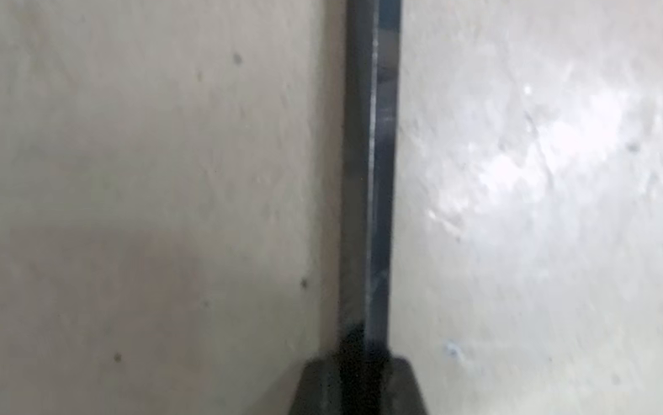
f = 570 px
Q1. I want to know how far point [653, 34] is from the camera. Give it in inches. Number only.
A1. 3.4

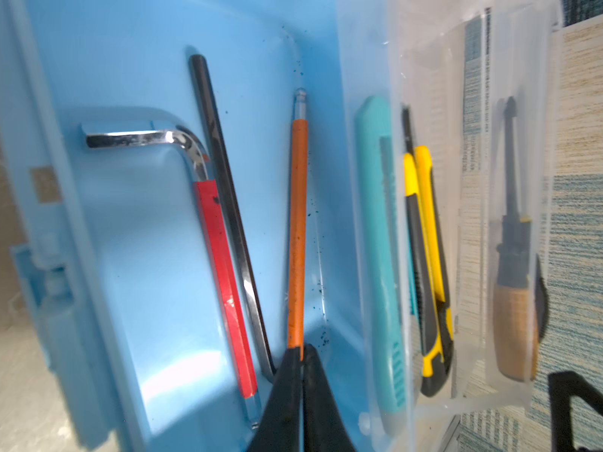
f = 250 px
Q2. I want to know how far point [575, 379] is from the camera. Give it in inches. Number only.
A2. 6.5

